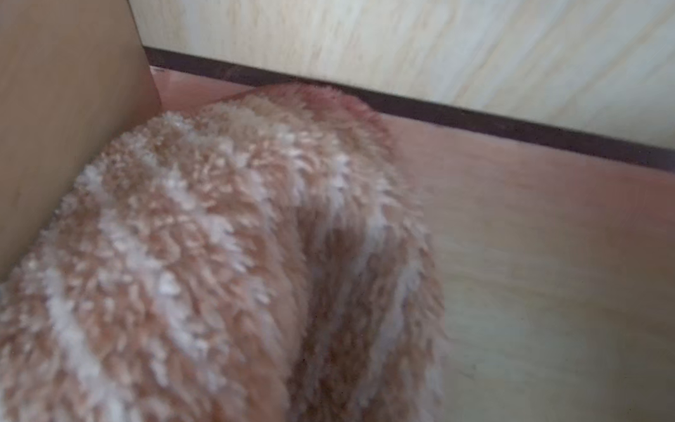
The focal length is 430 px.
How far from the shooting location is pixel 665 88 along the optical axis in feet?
0.367

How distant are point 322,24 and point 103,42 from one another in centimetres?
5.4

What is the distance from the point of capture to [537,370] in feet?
0.459

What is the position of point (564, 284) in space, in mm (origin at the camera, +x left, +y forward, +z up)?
(-63, 148, -19)

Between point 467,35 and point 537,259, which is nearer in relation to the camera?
point 467,35

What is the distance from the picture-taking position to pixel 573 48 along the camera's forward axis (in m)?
0.103

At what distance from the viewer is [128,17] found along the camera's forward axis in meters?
0.101

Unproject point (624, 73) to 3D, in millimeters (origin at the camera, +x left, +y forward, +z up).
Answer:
(-60, 109, 29)

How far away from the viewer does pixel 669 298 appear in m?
0.150

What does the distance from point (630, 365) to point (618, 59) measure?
8.1 cm

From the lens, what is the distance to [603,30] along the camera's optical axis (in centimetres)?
9.9

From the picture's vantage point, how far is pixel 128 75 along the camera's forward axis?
106 mm

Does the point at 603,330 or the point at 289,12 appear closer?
the point at 289,12

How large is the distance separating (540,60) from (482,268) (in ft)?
0.200

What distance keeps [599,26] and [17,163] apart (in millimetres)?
119

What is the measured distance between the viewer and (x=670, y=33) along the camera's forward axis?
9.9cm

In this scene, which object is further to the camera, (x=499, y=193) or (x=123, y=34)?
(x=499, y=193)

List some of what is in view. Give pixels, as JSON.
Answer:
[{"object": "cloth", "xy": [160, 328]}]
